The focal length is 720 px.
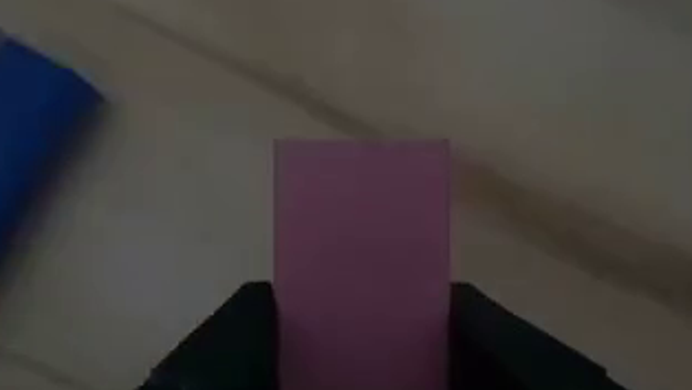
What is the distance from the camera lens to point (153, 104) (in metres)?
0.152

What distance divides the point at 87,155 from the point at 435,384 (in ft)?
0.308

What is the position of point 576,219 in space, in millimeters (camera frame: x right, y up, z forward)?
(45, -5, 144)

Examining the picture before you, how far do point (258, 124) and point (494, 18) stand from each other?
0.178 ft

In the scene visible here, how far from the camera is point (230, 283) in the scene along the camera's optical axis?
14.4 cm

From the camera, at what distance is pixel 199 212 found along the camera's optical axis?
14.7 centimetres

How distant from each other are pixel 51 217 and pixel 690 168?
0.130m

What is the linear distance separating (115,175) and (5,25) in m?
0.046

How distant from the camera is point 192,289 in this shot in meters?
0.144

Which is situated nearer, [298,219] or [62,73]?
[298,219]

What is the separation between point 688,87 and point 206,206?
0.100 metres

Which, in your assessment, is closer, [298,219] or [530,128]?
[298,219]

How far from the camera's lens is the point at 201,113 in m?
0.151

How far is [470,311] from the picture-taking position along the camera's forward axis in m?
0.094

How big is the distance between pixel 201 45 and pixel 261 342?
9.0 centimetres

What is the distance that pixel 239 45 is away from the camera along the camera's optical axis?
154 mm

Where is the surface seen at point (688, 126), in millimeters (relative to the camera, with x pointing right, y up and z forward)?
(67, 14, 147)

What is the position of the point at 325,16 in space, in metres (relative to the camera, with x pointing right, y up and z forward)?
(-0.005, 0.038, 0.154)

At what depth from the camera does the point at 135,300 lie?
14.4cm

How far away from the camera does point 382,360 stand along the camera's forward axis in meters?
0.093

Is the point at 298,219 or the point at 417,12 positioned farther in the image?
the point at 417,12
